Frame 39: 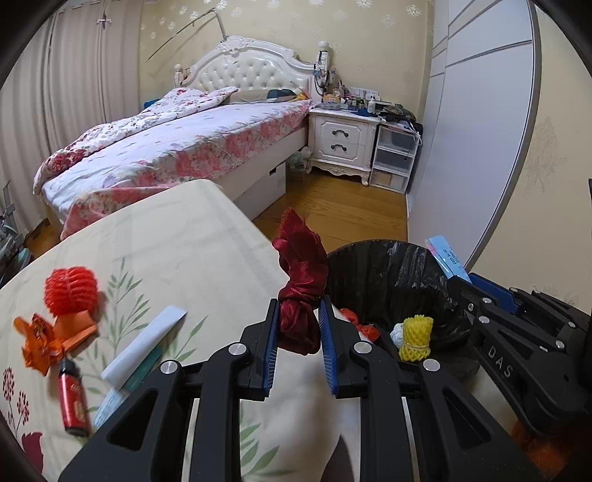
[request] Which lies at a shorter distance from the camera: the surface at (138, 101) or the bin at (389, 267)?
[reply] The bin at (389, 267).
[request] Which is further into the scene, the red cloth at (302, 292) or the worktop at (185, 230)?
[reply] The worktop.
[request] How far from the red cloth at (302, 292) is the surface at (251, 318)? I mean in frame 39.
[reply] 3.2 in.
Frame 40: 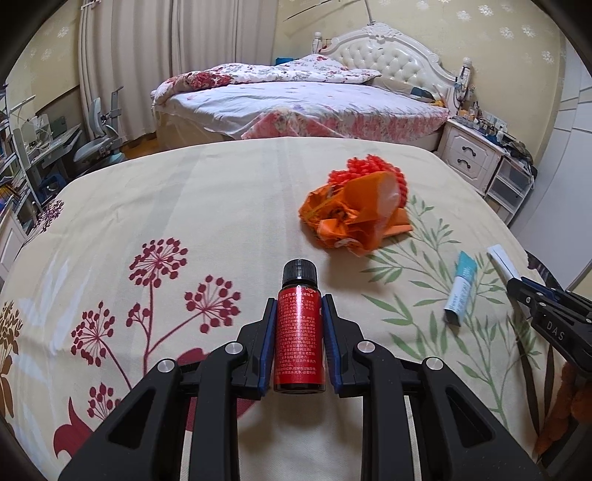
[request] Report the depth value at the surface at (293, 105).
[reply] 22.0 in.
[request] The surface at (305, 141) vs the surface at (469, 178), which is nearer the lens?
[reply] The surface at (305, 141).
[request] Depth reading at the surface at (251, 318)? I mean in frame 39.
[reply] 6.9 in.
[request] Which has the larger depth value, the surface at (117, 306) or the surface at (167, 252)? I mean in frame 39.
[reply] The surface at (167, 252).
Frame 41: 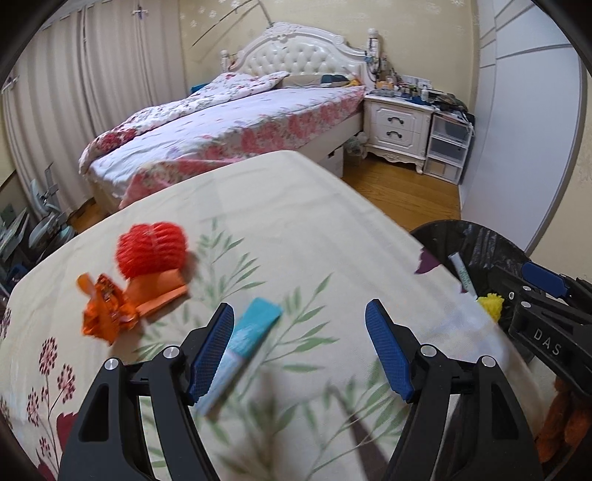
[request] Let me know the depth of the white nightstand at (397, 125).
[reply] 55.8 in.
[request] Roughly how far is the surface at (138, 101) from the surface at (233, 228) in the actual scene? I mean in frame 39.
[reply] 131.0 in.
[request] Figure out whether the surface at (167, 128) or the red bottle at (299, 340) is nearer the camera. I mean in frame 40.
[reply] The red bottle at (299, 340).
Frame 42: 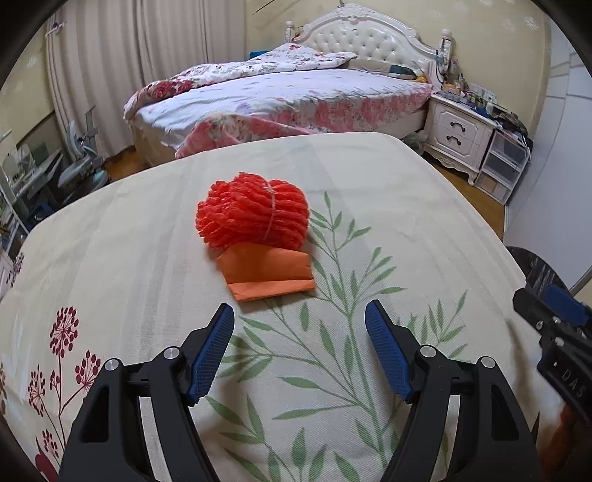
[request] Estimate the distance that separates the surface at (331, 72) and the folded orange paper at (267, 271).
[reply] 58.4 in.
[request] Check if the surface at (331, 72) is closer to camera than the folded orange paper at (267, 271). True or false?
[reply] False.
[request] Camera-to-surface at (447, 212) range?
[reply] 7.6 in.
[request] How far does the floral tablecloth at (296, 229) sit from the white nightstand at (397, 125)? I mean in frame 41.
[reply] 66.0 in.
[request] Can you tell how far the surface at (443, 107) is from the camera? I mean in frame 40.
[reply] 55.7 in.
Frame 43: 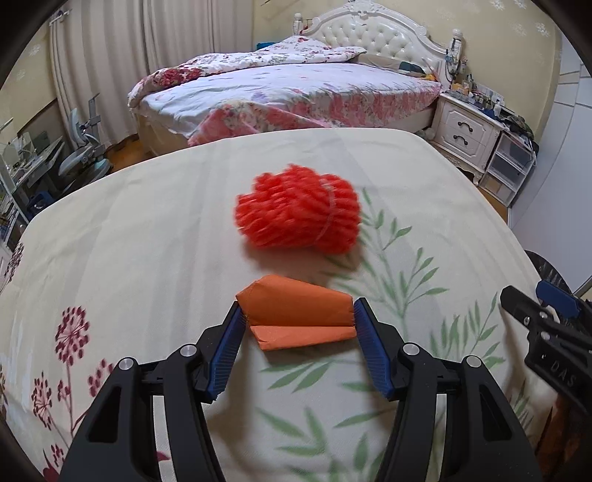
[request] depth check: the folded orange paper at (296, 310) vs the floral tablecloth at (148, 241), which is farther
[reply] The floral tablecloth.
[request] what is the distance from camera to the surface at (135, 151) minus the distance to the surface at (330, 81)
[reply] 42.2 in.
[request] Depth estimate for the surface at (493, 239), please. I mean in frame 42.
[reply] 6.6 in.
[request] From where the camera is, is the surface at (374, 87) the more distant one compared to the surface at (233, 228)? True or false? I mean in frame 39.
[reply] True.
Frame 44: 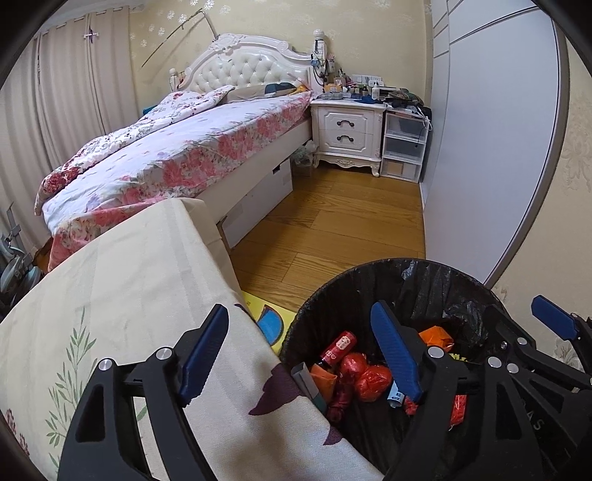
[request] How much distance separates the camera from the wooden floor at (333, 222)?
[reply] 49.3 in.
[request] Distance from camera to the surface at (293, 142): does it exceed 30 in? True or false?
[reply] True.
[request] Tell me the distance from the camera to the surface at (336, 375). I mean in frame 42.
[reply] 4.3 in.
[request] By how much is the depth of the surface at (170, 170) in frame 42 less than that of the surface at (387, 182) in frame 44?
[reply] 51.4 in.
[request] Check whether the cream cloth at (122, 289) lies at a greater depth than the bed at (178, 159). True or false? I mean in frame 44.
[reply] False.
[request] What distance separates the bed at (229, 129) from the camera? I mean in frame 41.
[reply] 25.2 in.
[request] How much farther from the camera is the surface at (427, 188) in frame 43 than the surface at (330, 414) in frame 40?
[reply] 4.1 in.
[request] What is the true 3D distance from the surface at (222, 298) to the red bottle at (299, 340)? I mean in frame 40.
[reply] 3.0 in.
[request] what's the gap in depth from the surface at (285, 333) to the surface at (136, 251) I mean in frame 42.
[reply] 1.7 in.
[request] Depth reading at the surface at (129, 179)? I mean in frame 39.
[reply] 18.9 in.
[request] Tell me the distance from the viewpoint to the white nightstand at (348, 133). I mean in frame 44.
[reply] 57.9 in.
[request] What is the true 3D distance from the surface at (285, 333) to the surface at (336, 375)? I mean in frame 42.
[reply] 1.5 in.
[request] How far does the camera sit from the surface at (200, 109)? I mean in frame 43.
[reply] 17.6 in.
